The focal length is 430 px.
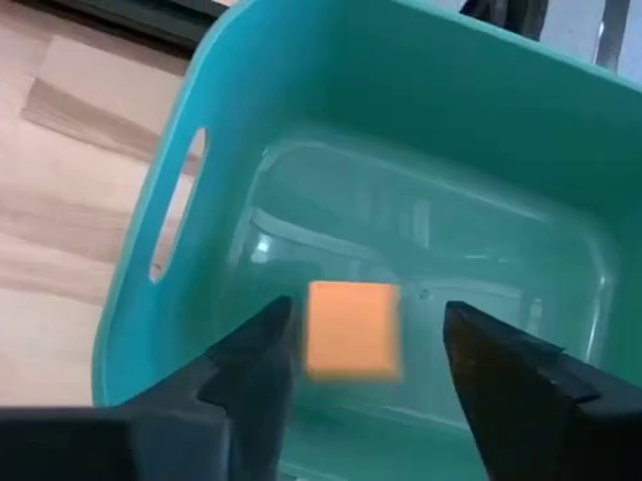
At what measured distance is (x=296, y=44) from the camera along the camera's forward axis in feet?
0.473

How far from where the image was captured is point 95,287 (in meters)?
0.183

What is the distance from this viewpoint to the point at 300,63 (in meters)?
0.155

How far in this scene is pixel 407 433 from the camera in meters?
0.182

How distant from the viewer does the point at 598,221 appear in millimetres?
198

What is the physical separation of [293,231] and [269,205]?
0.051ft

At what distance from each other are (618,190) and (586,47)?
0.298ft

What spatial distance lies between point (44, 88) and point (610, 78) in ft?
0.712

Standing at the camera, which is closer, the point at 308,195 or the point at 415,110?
the point at 415,110

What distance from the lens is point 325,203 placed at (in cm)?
19.2

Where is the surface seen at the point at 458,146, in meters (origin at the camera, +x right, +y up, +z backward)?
(0.058, 0.040, -0.183)

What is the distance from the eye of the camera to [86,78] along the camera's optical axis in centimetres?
19.2

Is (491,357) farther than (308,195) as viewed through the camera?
No

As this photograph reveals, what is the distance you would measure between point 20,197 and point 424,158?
174 millimetres

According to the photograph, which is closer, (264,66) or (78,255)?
(264,66)

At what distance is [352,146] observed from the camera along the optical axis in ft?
0.635

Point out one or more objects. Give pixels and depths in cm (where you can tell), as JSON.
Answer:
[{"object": "teal bin", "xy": [206, 99], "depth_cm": 12.3}, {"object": "orange cube", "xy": [351, 329]}]

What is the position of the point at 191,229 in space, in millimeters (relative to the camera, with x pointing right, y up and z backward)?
(-43, 4, -146)
